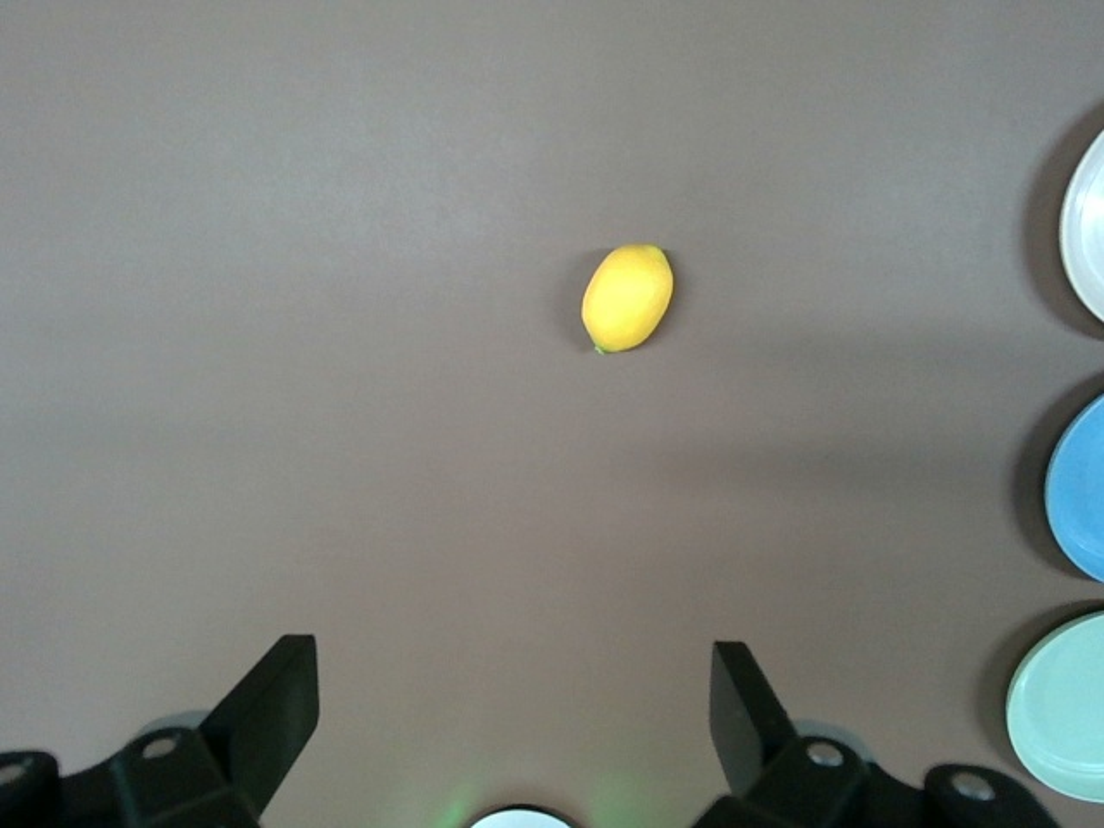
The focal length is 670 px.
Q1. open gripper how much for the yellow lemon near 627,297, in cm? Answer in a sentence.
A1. The span of the yellow lemon near 627,297 from edge to edge is 6.6 cm.

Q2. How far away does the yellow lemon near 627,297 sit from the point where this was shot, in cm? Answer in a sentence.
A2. The estimated depth of the yellow lemon near 627,297 from the camera is 50.5 cm.

